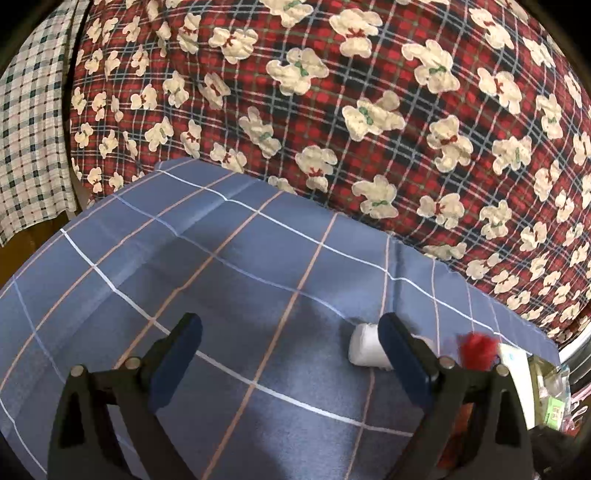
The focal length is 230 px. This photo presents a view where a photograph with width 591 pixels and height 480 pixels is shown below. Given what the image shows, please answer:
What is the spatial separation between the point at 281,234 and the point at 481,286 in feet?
1.32

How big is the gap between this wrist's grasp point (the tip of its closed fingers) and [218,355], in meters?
0.07

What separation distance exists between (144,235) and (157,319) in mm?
103

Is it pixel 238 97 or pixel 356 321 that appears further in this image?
pixel 238 97

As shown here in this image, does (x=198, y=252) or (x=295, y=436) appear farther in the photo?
(x=198, y=252)

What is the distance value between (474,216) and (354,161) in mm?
201

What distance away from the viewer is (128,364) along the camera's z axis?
0.198ft

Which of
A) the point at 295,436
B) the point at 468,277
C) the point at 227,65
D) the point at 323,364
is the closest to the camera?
the point at 295,436

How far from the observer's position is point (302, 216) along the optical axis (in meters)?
0.30

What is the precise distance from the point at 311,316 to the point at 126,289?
0.541 ft

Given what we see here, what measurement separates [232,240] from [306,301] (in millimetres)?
103

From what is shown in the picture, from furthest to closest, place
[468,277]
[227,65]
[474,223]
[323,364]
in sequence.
[468,277] > [474,223] > [227,65] > [323,364]

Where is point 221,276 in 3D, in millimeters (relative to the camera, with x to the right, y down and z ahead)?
(-62, 21, 199)

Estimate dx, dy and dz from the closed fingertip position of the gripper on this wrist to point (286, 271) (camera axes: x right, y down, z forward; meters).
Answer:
(-0.003, -0.015, 0.095)

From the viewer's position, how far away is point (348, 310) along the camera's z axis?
0.677 ft

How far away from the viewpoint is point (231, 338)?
0.518 ft

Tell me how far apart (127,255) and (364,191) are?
303 mm

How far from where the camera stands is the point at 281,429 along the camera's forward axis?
117 millimetres

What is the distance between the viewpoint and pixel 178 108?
316 mm

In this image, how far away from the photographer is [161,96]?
0.31m

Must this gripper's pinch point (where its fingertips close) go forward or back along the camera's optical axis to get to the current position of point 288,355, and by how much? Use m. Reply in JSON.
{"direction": "forward", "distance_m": 0.028}

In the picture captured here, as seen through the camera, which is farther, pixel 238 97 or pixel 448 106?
pixel 238 97

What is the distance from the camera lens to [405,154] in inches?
9.38

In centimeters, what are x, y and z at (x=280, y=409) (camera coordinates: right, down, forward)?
(-0.6, 10.8, 12.8)

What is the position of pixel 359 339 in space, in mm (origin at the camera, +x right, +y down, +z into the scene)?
(55, 68, 162)

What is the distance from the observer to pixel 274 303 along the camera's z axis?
0.19 metres

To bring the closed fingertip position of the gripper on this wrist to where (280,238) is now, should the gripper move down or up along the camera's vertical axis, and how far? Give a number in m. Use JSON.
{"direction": "up", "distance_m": 0.051}
